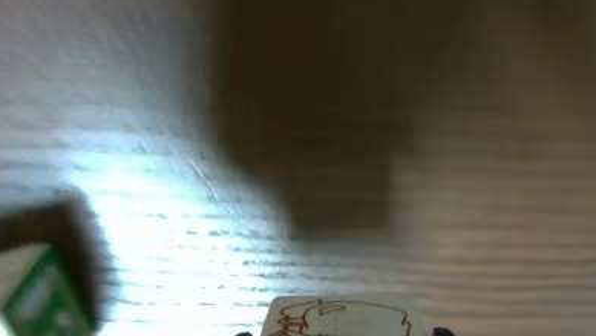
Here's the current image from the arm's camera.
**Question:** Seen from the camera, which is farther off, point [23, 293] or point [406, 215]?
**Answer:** point [406, 215]

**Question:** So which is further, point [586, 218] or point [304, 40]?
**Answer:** point [586, 218]

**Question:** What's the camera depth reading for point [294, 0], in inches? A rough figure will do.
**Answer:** 4

